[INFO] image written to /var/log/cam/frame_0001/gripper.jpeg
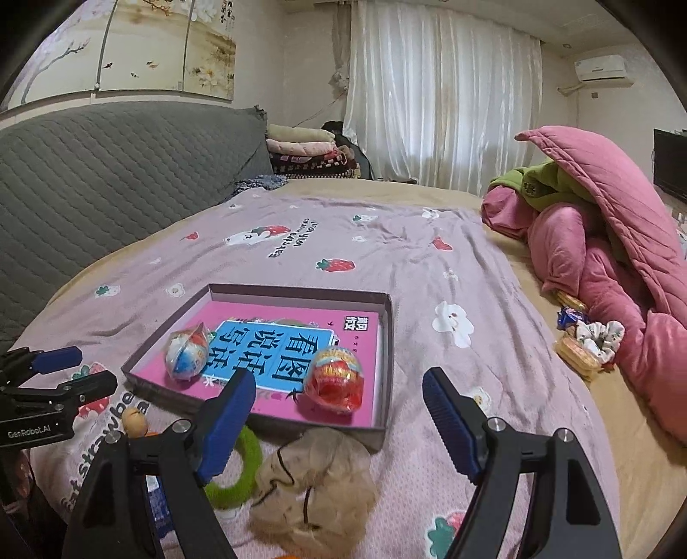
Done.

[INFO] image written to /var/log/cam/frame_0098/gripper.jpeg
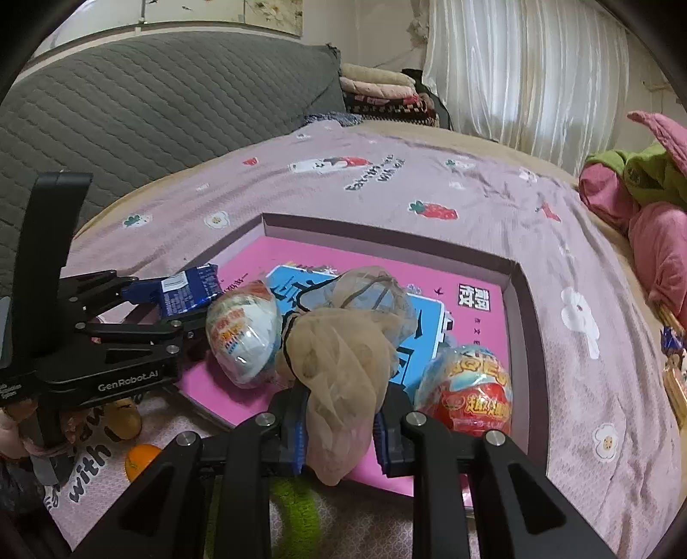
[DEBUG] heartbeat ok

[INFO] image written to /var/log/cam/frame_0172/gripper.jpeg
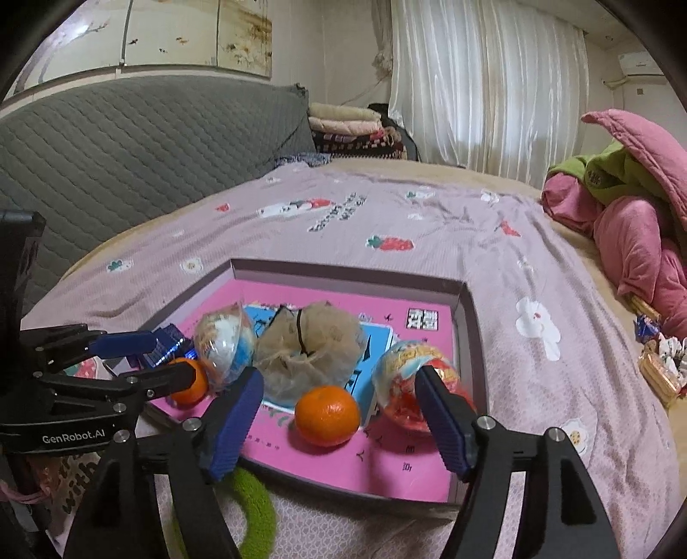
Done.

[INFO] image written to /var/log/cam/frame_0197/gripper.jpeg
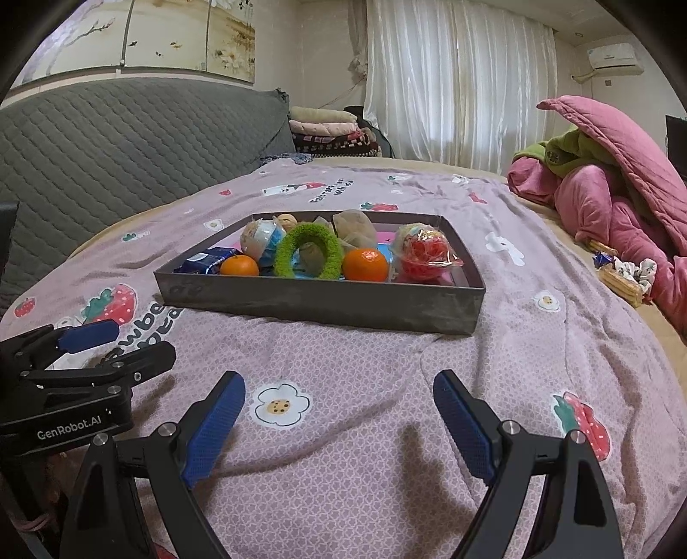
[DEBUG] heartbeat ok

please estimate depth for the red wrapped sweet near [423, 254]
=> 8.3 in
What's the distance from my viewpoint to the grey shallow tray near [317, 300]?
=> 7.6 in
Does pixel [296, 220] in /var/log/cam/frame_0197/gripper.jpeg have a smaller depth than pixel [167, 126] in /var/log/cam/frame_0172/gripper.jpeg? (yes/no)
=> yes
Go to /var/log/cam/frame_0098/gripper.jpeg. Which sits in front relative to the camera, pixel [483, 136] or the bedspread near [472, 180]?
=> the bedspread near [472, 180]
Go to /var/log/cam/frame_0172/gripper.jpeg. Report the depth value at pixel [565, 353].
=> 7.8 in
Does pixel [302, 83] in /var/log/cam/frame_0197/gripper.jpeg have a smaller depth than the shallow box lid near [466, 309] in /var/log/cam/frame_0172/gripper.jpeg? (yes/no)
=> no
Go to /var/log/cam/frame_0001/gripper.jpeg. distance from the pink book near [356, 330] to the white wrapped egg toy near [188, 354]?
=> 8.3 in
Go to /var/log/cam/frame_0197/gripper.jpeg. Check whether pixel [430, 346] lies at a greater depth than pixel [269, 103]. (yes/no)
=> no
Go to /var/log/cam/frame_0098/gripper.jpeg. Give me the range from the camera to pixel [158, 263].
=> 10.8 in
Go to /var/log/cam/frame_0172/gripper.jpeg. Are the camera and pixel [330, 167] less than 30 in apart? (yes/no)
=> no
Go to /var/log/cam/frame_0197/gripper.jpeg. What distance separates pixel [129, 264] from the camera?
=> 12.6 in
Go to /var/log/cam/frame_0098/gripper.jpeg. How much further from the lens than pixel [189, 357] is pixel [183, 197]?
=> 10.1 in
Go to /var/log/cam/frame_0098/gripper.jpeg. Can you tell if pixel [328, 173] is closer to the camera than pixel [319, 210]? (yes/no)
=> no
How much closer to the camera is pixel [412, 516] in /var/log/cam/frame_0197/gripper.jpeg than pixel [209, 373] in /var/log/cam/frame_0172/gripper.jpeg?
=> 3.3 in
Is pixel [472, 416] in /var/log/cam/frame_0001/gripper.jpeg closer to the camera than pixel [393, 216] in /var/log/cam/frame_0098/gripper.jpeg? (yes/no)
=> yes
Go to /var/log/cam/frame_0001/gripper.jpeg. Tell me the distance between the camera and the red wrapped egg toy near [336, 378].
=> 8.5 in
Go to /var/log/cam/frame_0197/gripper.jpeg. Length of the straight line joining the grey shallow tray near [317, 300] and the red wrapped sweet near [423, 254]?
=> 3.8 in
